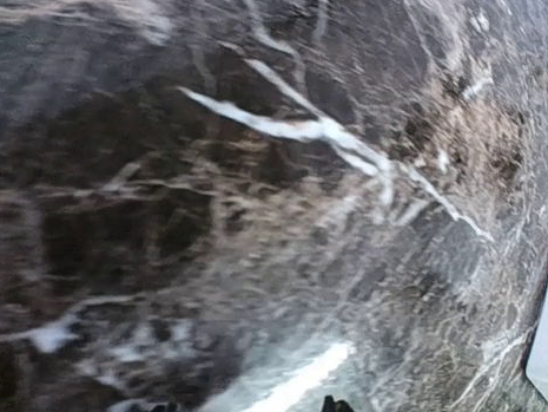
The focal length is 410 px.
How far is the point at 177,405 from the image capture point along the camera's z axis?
0.311 feet

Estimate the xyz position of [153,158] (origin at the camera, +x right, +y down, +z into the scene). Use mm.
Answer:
(-29, -11, 95)

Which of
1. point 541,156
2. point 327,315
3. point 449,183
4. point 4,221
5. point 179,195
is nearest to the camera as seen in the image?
point 4,221

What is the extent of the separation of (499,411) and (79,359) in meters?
0.24

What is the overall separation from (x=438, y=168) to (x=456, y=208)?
22 millimetres

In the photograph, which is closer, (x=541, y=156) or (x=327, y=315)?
(x=327, y=315)

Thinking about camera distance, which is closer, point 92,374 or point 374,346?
point 92,374

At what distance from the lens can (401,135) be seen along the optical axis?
14.7cm

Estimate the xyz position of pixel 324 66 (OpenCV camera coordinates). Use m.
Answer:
(0.017, -0.045, 0.126)

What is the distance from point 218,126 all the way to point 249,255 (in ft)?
0.12

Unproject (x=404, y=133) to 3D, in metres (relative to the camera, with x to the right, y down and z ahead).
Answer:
(0.050, -0.027, 0.148)

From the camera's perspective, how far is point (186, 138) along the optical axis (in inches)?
3.92

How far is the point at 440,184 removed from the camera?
161mm

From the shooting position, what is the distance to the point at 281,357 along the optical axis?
0.11 meters

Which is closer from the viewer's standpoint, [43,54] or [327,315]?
[43,54]

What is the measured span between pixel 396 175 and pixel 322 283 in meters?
0.05

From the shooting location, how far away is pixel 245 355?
10.8cm

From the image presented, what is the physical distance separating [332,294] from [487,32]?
0.602ft

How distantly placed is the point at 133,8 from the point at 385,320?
129 mm

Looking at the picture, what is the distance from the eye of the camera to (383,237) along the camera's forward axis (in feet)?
0.46

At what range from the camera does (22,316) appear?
0.08 m

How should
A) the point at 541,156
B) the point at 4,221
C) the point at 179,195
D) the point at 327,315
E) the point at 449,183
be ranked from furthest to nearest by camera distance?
the point at 541,156, the point at 449,183, the point at 327,315, the point at 179,195, the point at 4,221

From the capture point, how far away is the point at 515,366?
21.6 cm
